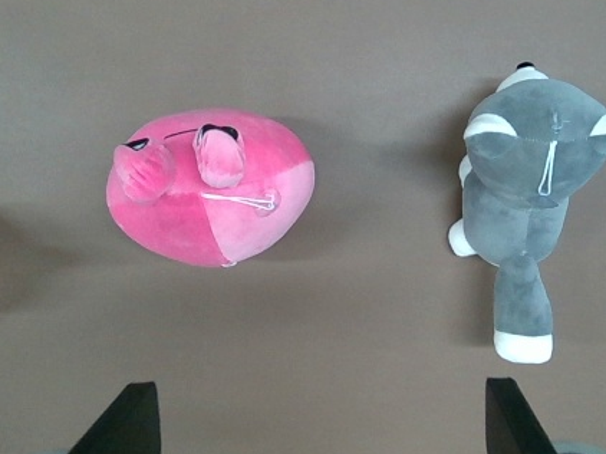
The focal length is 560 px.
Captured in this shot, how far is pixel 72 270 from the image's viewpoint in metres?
0.645

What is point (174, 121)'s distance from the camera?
482 millimetres

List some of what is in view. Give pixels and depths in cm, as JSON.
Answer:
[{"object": "pink toy", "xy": [214, 207], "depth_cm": 45.9}]

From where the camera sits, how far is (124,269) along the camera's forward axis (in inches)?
25.16

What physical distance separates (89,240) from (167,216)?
0.689 ft

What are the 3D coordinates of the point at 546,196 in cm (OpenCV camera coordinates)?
(20.3, -2.5, 44.6)

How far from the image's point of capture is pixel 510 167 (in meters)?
0.437

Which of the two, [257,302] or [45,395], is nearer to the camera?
[257,302]

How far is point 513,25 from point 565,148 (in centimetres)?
20.4

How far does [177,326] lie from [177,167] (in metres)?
0.257

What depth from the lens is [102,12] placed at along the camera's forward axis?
1.972 feet

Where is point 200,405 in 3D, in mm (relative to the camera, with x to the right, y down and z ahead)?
(-113, 200, 653)

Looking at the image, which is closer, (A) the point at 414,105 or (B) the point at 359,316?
(A) the point at 414,105

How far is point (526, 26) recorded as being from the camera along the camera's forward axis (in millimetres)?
554

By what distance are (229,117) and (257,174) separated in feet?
0.201

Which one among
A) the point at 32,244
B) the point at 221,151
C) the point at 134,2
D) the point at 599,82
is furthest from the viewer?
the point at 32,244

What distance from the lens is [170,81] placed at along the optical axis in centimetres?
60.4

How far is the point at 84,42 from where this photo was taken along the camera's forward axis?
1.994ft
